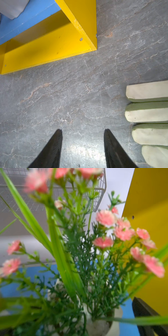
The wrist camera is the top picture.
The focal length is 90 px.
The distance from the fingertips to the glove located at (165, 116) is 15 centimetres.
